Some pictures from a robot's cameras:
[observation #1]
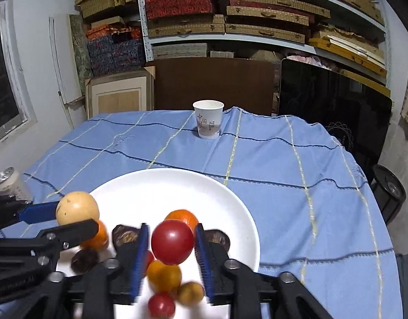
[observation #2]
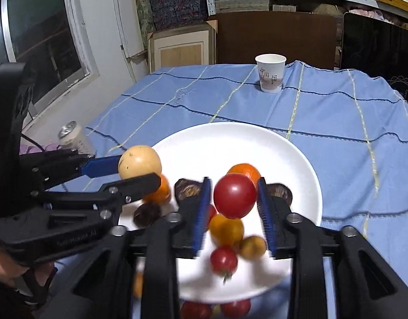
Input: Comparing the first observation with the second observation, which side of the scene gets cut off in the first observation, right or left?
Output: left
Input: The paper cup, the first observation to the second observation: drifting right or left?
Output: right
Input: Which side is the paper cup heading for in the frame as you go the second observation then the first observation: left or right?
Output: left
